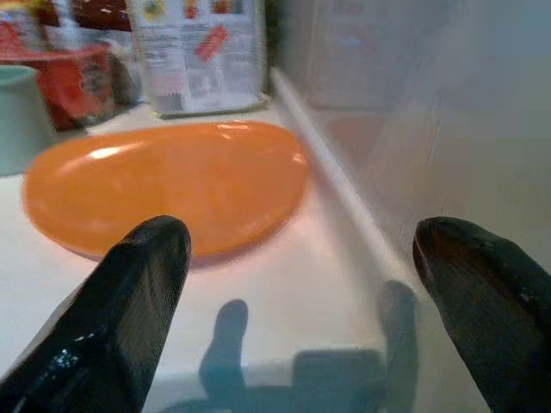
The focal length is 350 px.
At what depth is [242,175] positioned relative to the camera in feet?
0.936

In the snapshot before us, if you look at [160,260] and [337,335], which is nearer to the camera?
[160,260]

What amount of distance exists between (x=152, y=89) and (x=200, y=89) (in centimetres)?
5.5

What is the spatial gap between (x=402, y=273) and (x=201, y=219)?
0.138 m

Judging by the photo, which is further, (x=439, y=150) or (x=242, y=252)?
(x=242, y=252)

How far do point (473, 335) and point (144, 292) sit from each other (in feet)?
0.233

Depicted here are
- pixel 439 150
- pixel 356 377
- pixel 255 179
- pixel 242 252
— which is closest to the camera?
pixel 439 150

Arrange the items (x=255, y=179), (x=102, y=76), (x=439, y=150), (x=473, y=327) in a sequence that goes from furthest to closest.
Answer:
(x=102, y=76), (x=255, y=179), (x=439, y=150), (x=473, y=327)

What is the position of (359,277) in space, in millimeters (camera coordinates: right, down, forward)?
(42, 37, 175)

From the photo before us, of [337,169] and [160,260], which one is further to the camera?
[337,169]

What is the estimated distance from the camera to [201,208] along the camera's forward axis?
0.815ft

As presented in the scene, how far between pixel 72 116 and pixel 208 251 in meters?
0.300

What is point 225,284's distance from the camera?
19.6cm

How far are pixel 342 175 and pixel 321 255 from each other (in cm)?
5.2

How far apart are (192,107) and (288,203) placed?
0.247 meters

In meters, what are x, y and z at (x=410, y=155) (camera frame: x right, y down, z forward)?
(0.051, -0.018, 0.132)

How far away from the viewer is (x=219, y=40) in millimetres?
389

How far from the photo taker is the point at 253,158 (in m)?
0.309

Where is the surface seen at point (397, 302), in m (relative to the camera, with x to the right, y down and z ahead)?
(0.051, 0.041, 0.145)

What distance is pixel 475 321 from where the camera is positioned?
7.5 centimetres

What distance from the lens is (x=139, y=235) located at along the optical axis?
0.270ft

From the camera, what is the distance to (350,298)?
0.590 ft

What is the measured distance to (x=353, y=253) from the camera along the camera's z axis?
182mm
